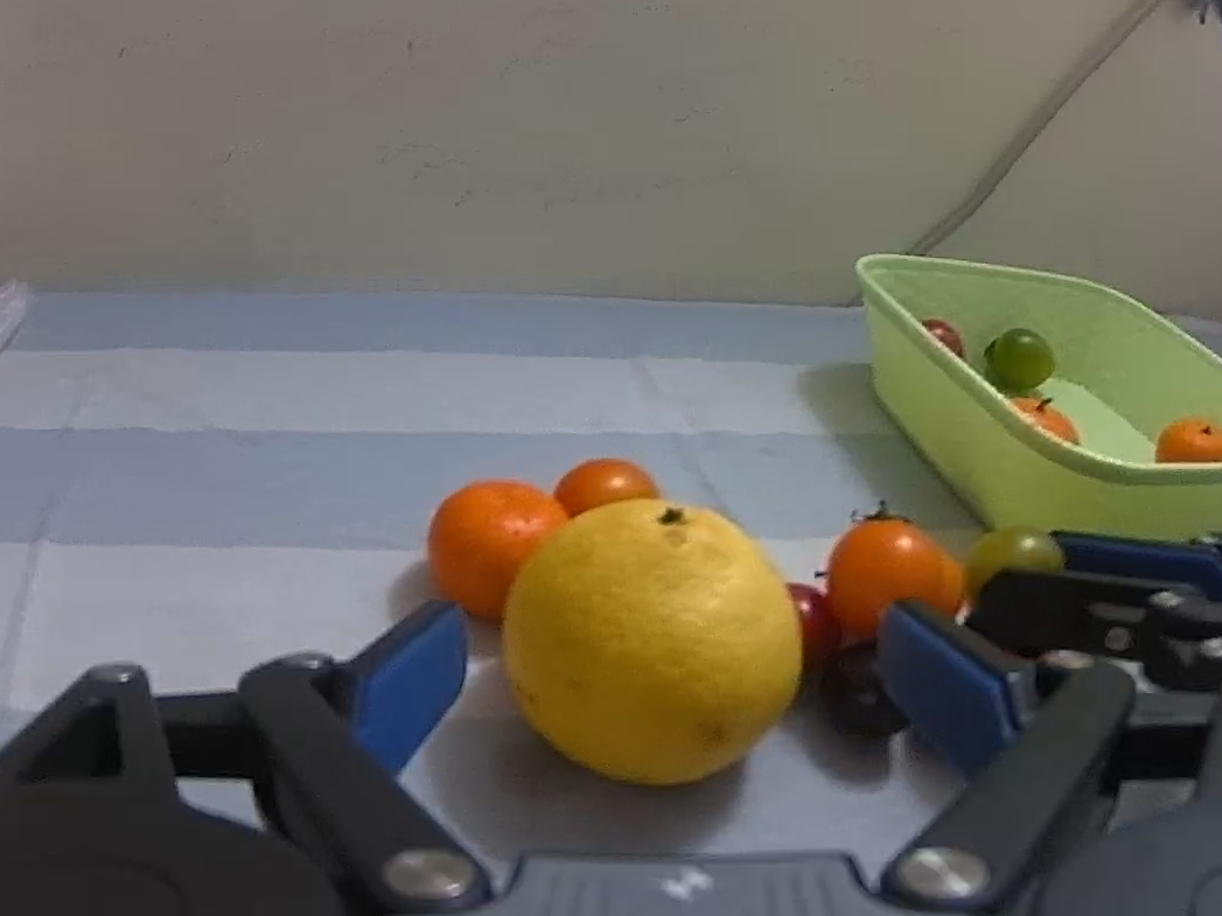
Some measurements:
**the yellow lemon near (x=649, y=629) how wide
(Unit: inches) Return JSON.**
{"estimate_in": 2.4}

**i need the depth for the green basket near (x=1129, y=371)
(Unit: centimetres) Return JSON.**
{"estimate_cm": 40.2}

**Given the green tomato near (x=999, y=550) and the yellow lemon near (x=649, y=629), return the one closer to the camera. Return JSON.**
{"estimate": "yellow lemon"}

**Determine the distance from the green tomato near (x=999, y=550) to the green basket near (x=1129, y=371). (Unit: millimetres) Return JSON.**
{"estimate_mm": 249}

